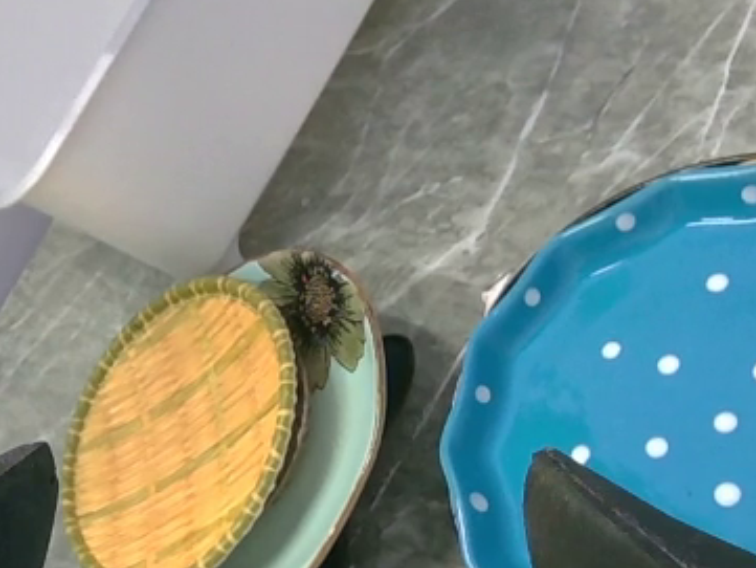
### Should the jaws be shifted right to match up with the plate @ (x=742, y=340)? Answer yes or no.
yes

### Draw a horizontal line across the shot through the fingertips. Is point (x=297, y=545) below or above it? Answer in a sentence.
In the shot, point (x=297, y=545) is below the fingertips.

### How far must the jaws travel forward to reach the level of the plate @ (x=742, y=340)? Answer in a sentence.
Counting only the direction the gripper points, the plate @ (x=742, y=340) is ahead of the jaw tips by 0.111 meters.

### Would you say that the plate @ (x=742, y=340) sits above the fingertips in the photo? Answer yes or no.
Yes.

